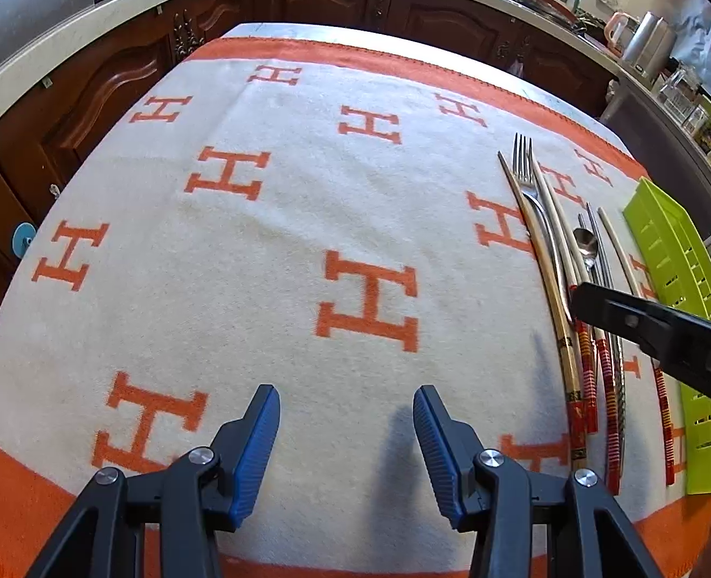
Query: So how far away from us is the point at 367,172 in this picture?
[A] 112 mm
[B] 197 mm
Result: B
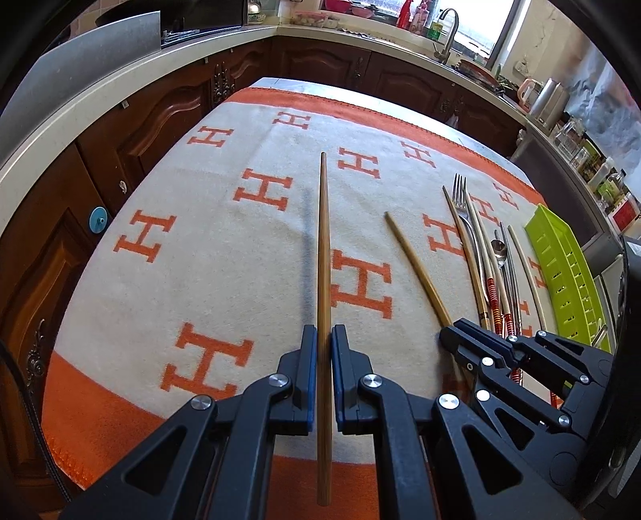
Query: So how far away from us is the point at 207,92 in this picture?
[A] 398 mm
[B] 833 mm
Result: A
